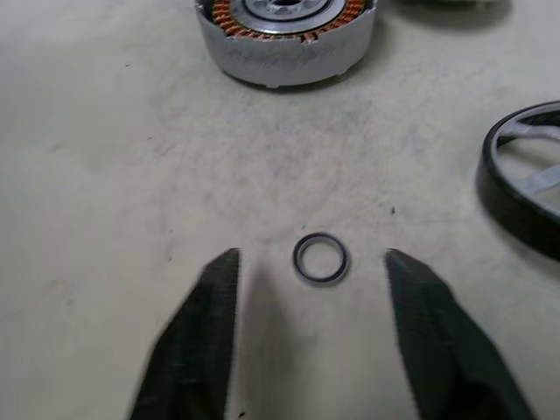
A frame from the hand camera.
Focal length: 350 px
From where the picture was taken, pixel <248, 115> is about 16 centimetres away.
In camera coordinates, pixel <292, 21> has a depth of 16 centimetres.
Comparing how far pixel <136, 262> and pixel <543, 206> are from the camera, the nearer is pixel <543, 206>.
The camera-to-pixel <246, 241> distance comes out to 12 centimetres.
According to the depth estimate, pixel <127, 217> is 13 centimetres from the camera.
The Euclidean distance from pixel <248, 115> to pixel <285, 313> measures 9 centimetres.
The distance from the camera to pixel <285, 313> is 11 centimetres.
